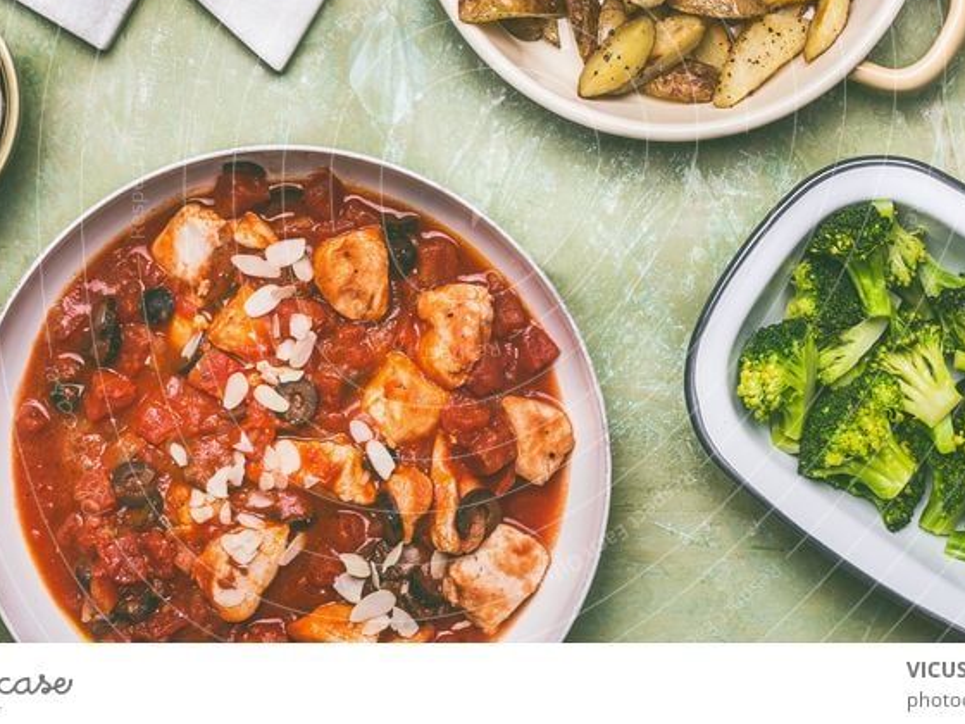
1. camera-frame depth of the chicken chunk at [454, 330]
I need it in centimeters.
Approximately 54.8 cm
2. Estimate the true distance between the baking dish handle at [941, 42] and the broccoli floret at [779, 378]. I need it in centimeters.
Approximately 15.4 cm
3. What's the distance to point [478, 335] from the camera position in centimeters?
Approximately 54.9 cm
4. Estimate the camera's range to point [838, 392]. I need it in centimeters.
Approximately 55.3 cm
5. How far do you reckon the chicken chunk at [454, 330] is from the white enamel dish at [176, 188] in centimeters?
Approximately 12.9 cm
